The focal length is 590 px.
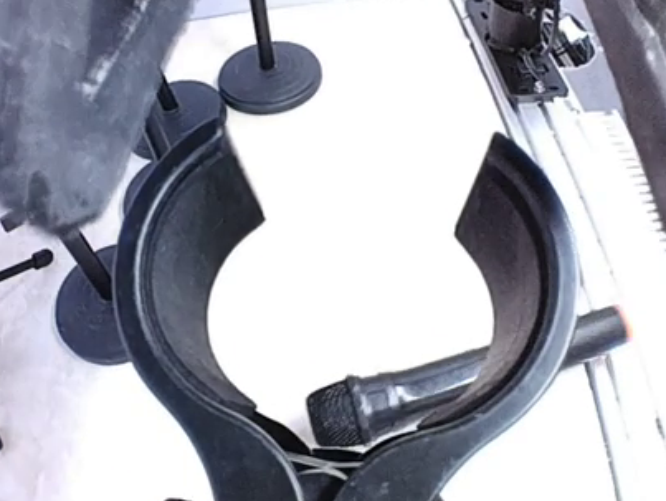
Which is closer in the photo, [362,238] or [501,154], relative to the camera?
[501,154]

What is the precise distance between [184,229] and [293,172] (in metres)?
0.454

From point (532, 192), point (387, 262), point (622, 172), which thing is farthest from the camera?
point (622, 172)

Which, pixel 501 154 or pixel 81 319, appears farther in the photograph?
pixel 81 319

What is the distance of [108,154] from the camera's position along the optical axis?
6.9 cm

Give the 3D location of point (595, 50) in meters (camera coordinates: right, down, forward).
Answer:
(0.317, -0.235, 0.624)

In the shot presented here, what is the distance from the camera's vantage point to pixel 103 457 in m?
0.395

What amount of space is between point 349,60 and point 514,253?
1.919 feet

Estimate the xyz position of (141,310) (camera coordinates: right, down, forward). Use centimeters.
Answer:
(-2.9, 0.9, 8.4)

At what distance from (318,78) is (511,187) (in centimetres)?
54.9

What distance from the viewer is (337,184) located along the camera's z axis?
533mm

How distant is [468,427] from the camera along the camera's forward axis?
0.249 feet

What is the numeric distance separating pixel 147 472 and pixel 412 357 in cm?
21.2

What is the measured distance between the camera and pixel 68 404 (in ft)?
1.381

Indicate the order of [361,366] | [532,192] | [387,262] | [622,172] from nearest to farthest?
[532,192]
[361,366]
[387,262]
[622,172]

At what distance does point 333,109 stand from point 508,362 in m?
0.534

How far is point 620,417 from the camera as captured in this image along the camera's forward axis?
1.270ft

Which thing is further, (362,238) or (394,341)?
(362,238)

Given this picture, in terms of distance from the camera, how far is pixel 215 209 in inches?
4.09

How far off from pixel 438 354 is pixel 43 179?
1.304ft

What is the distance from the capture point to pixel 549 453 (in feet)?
1.240

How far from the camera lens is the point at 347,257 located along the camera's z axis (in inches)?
19.15

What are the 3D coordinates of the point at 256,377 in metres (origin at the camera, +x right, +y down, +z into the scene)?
(-0.056, 0.095, 0.428)
